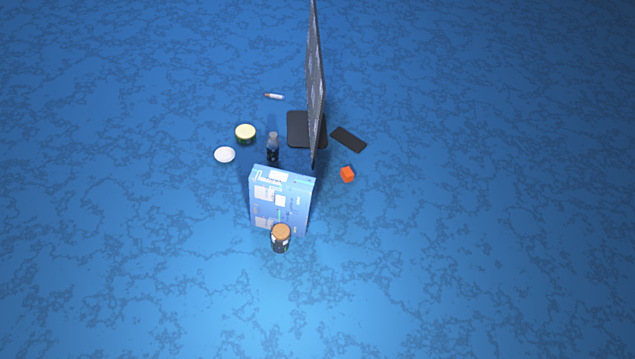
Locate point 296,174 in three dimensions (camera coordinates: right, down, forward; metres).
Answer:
(-0.065, -0.015, 1.226)

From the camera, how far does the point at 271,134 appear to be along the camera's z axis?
148.8cm

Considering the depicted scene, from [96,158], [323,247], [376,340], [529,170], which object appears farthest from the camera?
[529,170]

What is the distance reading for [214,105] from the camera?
1.759 metres

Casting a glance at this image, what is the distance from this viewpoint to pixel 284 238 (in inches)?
50.31

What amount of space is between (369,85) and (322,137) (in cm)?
44.4

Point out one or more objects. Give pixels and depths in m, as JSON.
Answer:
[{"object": "phone", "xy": [348, 140], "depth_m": 1.703}, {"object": "block", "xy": [347, 174], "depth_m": 1.549}, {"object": "jar", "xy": [280, 238], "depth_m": 1.275}, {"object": "box", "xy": [280, 199], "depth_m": 1.252}]

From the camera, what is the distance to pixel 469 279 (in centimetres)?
137.3

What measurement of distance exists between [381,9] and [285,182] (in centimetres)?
164.9

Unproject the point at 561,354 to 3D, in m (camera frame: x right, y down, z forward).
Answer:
(0.754, 0.541, 1.249)

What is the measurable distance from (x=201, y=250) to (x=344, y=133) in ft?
2.519

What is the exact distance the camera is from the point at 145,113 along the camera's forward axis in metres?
1.686

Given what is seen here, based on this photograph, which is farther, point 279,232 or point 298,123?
point 298,123

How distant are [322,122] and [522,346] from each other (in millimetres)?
1102

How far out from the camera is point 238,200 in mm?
1469

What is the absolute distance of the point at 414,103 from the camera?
6.254 feet

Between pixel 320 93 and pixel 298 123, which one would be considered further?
pixel 298 123

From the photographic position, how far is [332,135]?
67.29 inches
